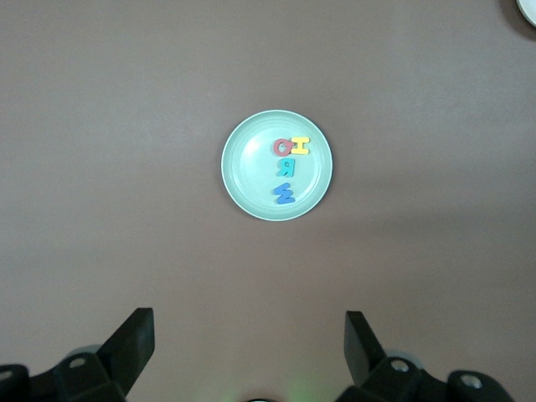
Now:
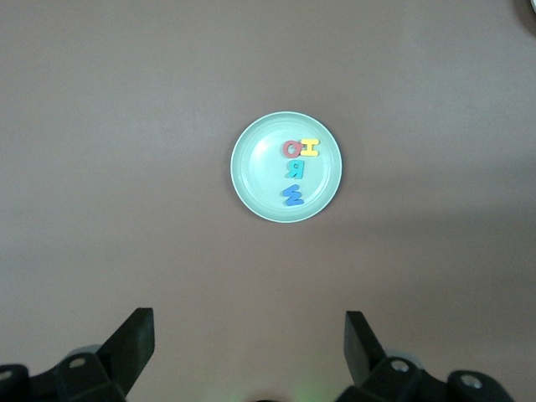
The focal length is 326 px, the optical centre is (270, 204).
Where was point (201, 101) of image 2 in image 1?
[191, 100]
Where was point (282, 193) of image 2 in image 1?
[273, 192]
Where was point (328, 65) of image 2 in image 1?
[318, 64]
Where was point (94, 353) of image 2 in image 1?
on the gripper
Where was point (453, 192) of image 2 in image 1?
[443, 189]
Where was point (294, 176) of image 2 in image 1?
[285, 174]
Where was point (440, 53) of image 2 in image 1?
[428, 51]
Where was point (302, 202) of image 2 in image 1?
[293, 200]
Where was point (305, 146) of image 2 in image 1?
[295, 144]
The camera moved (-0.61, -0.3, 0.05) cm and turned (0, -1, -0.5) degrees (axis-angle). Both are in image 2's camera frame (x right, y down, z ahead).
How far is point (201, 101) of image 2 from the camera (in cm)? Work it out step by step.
Same point in image 1: (191, 100)
Lens distortion: small
Corrected for the turn = (191, 100) rotated by (0, 1, 0.5) degrees = (198, 100)
Shift in x = 198 - 201 = -3 px, too small to triangulate
Depth by eye ≈ 59.2 cm
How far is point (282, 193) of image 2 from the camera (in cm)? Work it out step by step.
Same point in image 1: (273, 192)
Lens distortion: small
Corrected for the turn = (273, 192) rotated by (0, 1, 0.5) degrees = (279, 192)
Shift in x = 279 - 282 = -3 px, too small to triangulate
Depth by eye ≈ 60.9 cm
